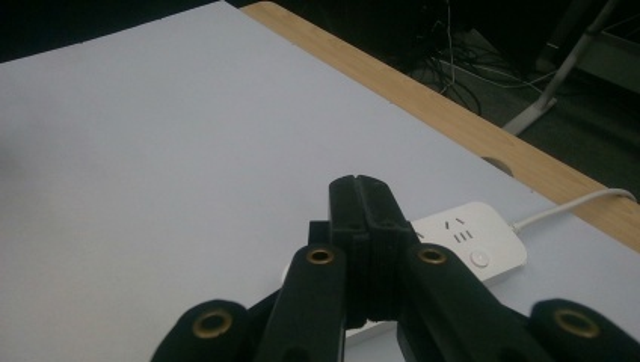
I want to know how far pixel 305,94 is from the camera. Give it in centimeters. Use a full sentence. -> Looking through the camera, pixel 305,94 is about 44.1 centimetres away.
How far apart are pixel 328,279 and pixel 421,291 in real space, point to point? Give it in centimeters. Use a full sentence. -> As the crow flies, pixel 328,279 to pixel 421,291 is 1.8 centimetres.
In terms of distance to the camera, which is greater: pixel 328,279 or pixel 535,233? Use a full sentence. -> Given pixel 328,279 and pixel 535,233, the farther one from the lens is pixel 535,233.
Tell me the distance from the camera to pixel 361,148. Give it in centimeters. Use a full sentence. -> The image puts pixel 361,148 at a depth of 38.1 centimetres.
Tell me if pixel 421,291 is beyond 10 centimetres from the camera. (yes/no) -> no
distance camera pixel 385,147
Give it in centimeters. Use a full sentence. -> The distance from the camera to pixel 385,147 is 38.6 centimetres.
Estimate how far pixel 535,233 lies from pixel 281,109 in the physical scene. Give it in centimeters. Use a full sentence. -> The segment joining pixel 281,109 and pixel 535,233 has a length of 31.3 centimetres.
